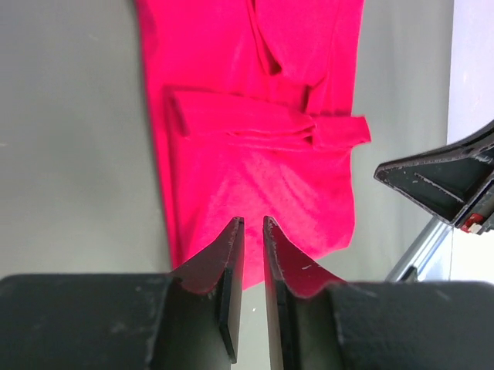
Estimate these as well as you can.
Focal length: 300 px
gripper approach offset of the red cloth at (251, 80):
133mm
